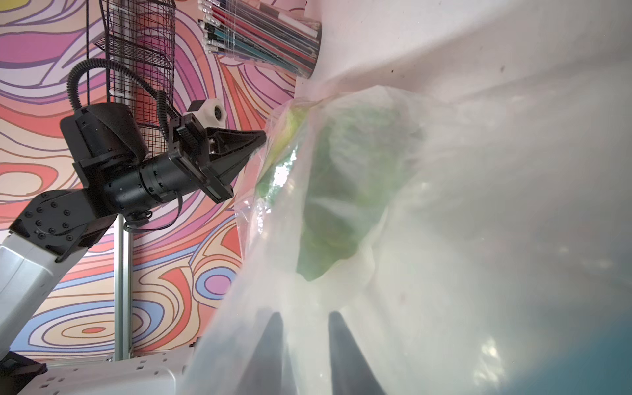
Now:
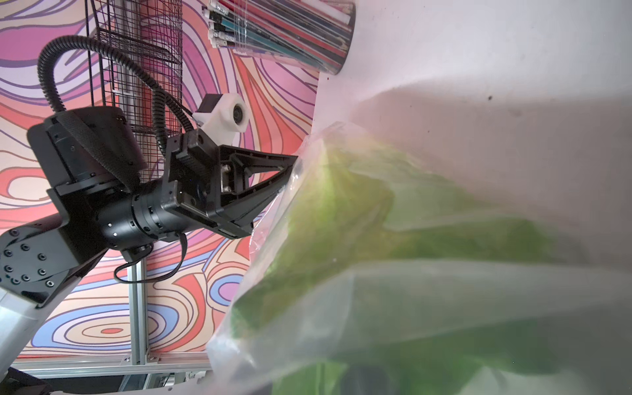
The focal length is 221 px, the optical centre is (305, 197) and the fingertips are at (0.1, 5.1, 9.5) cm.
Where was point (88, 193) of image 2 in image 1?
[103, 167]
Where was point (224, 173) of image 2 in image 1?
[211, 144]
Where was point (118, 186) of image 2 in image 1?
[127, 161]
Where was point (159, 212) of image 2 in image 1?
[162, 174]
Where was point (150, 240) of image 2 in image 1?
[151, 203]
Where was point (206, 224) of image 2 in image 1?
[197, 183]
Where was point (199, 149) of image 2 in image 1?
[193, 126]
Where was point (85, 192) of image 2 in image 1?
[101, 166]
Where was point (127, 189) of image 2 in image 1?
[136, 160]
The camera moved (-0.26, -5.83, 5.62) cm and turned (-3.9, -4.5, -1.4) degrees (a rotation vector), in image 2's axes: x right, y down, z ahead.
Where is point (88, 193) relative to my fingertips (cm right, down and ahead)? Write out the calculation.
Match in image 1: (103, 167)
Lens distortion: small
With the camera's turn undone = (103, 167) rotated by (3.9, 4.5, 1.4) degrees = (132, 149)
Disparity in x = 132 - 88 = 44 px
Pixels from centre = 132 - 305 = -173 px
Depth = (focal length * move right - pixels from centre * move ahead) / disparity = (221 * (-0.26) - (-173) * 5.62) / 44 = (-57.46 - (-972.26)) / 44 = 914.8 / 44 = 20.8 cm
Right of the camera = (x - centre x) * depth / focal length = (88 - 305) * 20.8 / 221 = -20.4 cm
Down from the camera = (y - centre y) * depth / focal length = (193 - 197) * 20.8 / 221 = -0.4 cm
From the fingertips = (right, down, depth) - fingertips = (-20.4, -0.4, 20.8) - (0.1, 5.1, 9.5) = (-20.5, -5.5, 11.3) cm
Is that point where the fingertips would close? no
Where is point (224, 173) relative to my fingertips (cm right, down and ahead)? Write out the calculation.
Match in image 1: (211, 144)
Lens distortion: small
With the camera's turn undone = (211, 144) rotated by (3.9, 4.5, 1.4) degrees = (231, 128)
Disparity in y = 128 - 173 = -45 px
Pixels from centre = 128 - 197 = -69 px
Depth = (focal length * move down - pixels from centre * move ahead) / disparity = (221 * (-5.83) - (-69) * 5.62) / (-45) = (-1288.43 - (-387.78)) / (-45) = -900.65 / (-45) = 20.0 cm
Right of the camera ≈ -7.3 cm
Down from the camera ≈ -2.0 cm
From the fingertips = (right, down, depth) - fingertips = (-7.3, -2.0, 20.0) - (0.1, 5.1, 9.5) = (-7.4, -7.1, 10.5) cm
Is that point where the fingertips would close? no
